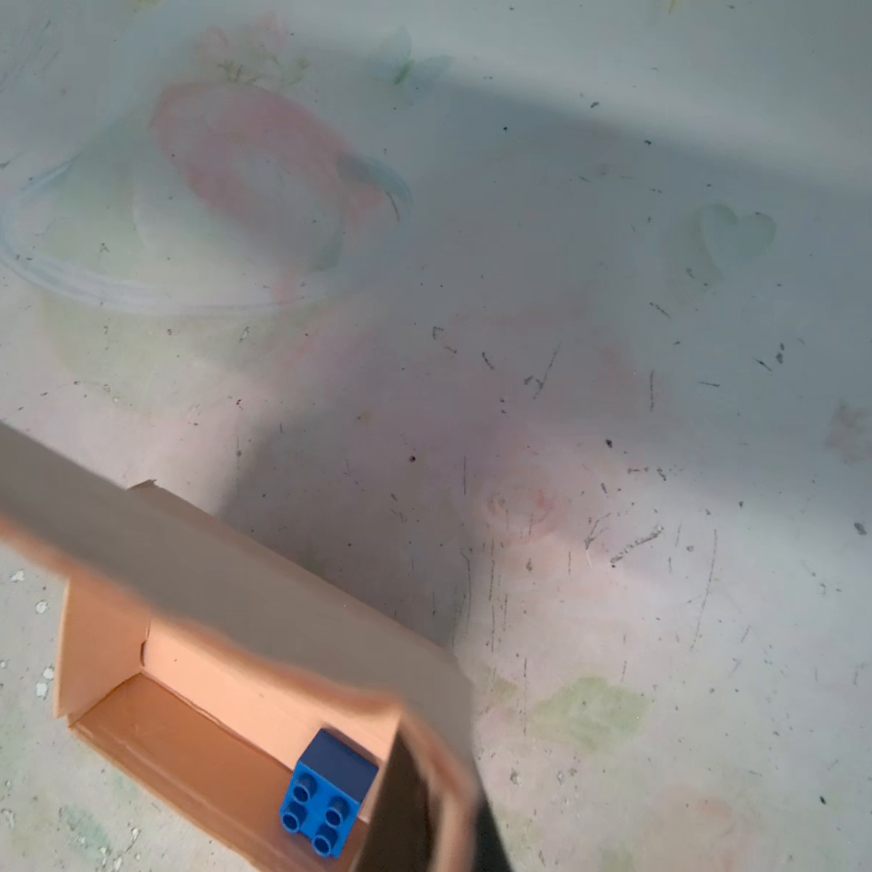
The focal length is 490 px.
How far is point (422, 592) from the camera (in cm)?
24.2
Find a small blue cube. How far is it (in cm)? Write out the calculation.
Location: (332, 779)
Opposite edges: (292, 779), (359, 809)
Span in pixels = √((359 − 292)² + (809 − 779)²) = 73 px
Physical span ≈ 3.0 cm
Depth = focal length × physical span ÷ span in pixels = 490 × 3.0 ÷ 73 = 20.1 cm
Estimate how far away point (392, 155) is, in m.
0.277
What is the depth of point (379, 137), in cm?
28.0
